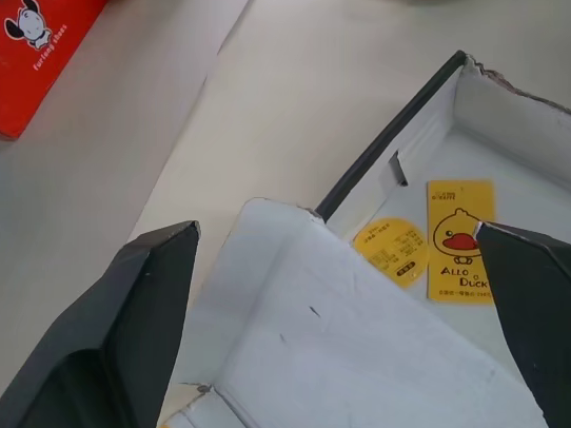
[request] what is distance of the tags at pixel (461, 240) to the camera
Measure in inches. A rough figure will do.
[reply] 9 inches.
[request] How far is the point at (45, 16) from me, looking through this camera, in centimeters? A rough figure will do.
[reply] 38 centimeters.
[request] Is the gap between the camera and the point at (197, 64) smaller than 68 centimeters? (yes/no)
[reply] Yes.
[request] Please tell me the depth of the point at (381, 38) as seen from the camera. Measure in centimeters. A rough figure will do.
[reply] 31 centimeters.
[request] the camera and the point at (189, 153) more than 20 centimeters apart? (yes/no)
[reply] Yes.
